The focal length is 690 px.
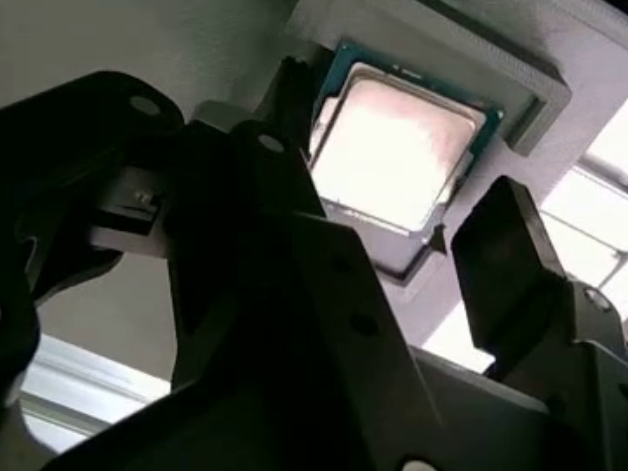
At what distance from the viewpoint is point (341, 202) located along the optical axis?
6.06 inches

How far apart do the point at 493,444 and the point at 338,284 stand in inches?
1.06

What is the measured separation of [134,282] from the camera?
0.618ft

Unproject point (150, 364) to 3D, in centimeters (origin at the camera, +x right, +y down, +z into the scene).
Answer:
(-4.8, 3.8, 20.7)

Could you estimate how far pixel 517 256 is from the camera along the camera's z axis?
13.6 centimetres

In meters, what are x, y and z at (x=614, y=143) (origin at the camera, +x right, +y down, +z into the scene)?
(0.074, -0.022, 0.164)

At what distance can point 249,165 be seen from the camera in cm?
10.8

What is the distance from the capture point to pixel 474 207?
157 millimetres

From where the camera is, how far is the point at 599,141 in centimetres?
16.4

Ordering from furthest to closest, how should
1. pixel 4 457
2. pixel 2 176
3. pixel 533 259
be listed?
pixel 533 259 → pixel 2 176 → pixel 4 457

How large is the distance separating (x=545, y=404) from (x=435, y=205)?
6.3cm

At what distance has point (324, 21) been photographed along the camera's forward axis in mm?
134

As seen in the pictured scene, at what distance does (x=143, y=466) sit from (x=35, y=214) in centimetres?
4.0

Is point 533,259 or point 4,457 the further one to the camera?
point 533,259

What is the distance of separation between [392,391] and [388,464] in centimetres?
1.0

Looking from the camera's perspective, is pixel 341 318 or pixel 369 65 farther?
pixel 369 65

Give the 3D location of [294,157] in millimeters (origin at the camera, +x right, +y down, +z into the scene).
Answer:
(-3, -13, 118)

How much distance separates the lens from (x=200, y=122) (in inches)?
4.87

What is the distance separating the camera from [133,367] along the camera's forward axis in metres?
0.208

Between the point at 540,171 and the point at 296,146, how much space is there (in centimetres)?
6.8

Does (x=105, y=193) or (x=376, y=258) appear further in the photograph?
(x=376, y=258)

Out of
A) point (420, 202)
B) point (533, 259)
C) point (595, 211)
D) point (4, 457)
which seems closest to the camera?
point (4, 457)

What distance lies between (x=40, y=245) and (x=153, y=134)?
24 mm
